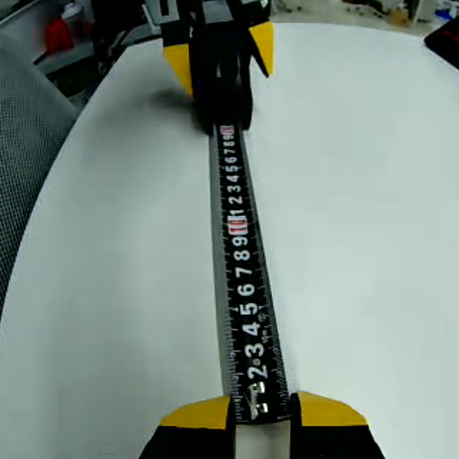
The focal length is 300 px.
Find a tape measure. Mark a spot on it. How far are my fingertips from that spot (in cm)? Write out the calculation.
Where the fingertips would meet: pixel (272, 384), depth: about 12.5 cm
Tape measure: pixel (258, 389), depth: about 11.7 cm
Forward = object depth - fingertip depth = 11.7 - 12.5 = -0.8 cm
Right of the fingertips: about -0.6 cm
Down from the fingertips: about -0.2 cm
Distance = sqrt(forward^2 + right^2 + down^2) = sqrt((-0.8)^2 + (-0.6)^2 + (-0.2)^2) = 1.0 cm
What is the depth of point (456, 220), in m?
0.176
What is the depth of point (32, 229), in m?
0.182
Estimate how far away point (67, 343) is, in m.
0.137
